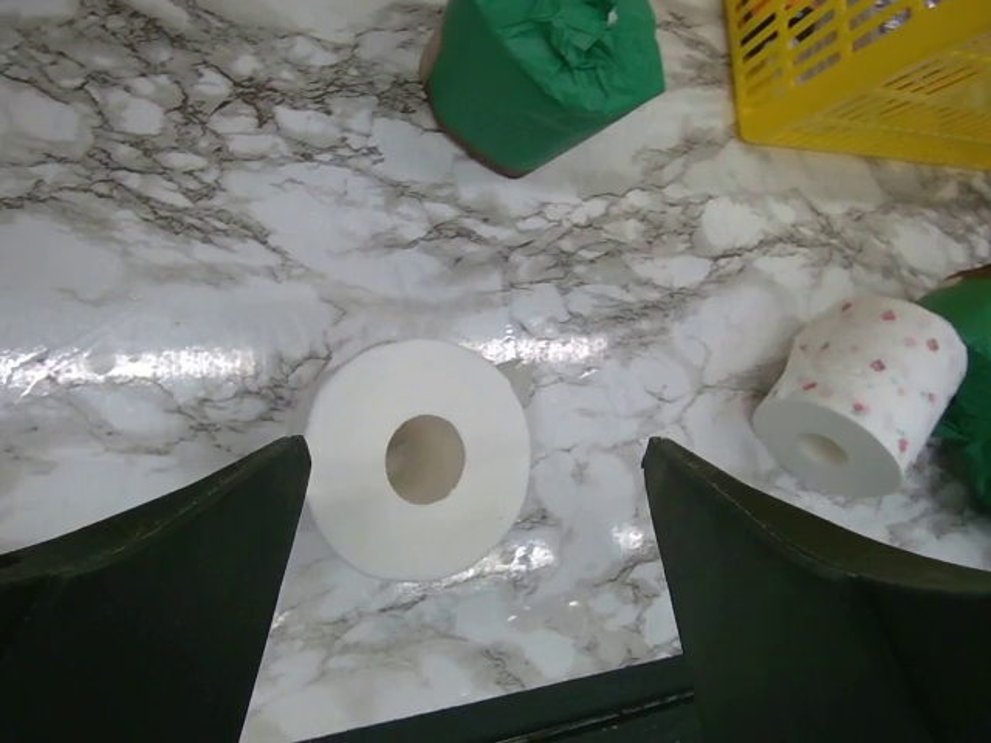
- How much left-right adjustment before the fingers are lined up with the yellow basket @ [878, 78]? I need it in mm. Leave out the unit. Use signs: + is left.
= -252
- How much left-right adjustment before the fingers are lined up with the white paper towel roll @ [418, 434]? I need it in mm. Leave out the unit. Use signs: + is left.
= 30
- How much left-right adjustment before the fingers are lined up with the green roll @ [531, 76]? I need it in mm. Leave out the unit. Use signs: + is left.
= -23
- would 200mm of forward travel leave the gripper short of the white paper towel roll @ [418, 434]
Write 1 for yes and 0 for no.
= 0
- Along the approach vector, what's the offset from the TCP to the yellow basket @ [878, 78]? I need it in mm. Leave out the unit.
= 316
